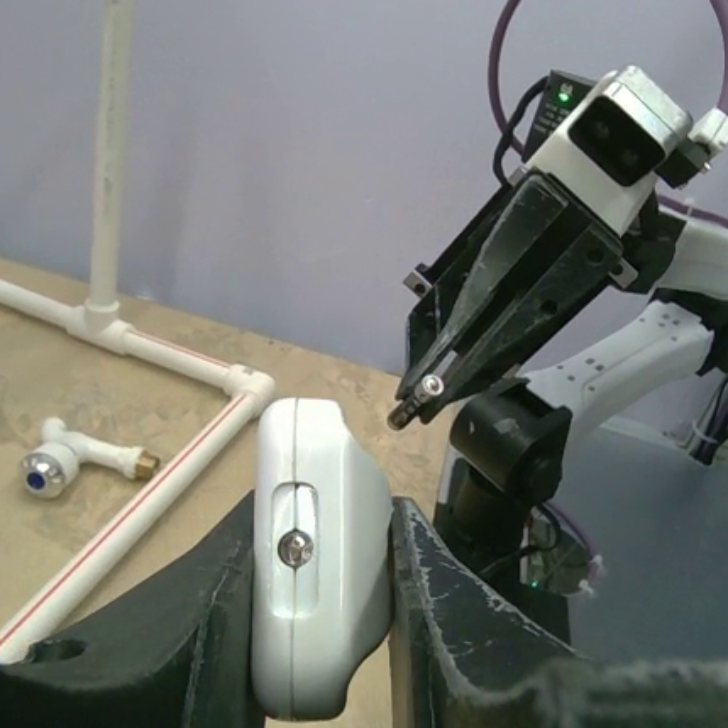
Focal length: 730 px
<question>If the white remote control at column 324, row 496 tows the pipe at column 75, row 581 behind it, which way is the pair heading in the image, left or right?
Options: left | right</question>
<answer>right</answer>
<question>Leave the rightmost of the two items and take the other. Which one gets taken, the white remote control at column 324, row 496 or the pipe at column 75, row 581?
Options: the pipe | the white remote control</question>
<answer>the pipe</answer>
<question>Suppose a person claims the pipe at column 75, row 581 is closer to the lens than the white remote control at column 324, row 496. Is that person wrong or right?
Options: right | wrong</question>
<answer>wrong</answer>
<question>If a sensor reports each object's distance from the lens in meters, which reading would be lower, the pipe at column 75, row 581 or the white remote control at column 324, row 496?
Options: the pipe | the white remote control</question>
<answer>the white remote control</answer>
